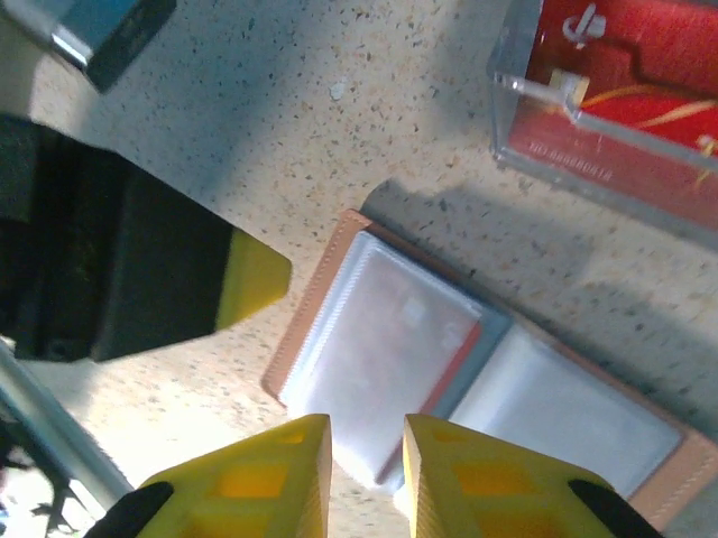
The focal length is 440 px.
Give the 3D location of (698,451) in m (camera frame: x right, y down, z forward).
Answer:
(0.109, 0.057, 0.140)

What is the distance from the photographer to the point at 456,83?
171mm

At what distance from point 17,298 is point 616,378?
19.0 cm

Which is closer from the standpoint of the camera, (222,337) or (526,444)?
(526,444)

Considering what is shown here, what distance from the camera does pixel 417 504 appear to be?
7.3 centimetres

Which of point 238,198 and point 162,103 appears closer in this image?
point 238,198

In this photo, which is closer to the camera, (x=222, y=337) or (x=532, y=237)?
(x=532, y=237)

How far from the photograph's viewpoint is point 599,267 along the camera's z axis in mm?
153

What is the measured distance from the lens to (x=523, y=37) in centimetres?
12.5

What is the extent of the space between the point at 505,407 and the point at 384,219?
90 millimetres

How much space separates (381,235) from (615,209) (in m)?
0.09

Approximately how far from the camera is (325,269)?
20.6cm

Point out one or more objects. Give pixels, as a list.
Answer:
- clear plastic tray (527, 135)

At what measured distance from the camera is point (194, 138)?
0.793 feet

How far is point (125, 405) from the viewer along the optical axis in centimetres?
29.4

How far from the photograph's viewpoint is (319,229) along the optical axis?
0.21 m

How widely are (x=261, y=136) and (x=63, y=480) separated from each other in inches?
12.62

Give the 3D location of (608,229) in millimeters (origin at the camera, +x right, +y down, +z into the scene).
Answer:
(85, -15, 150)
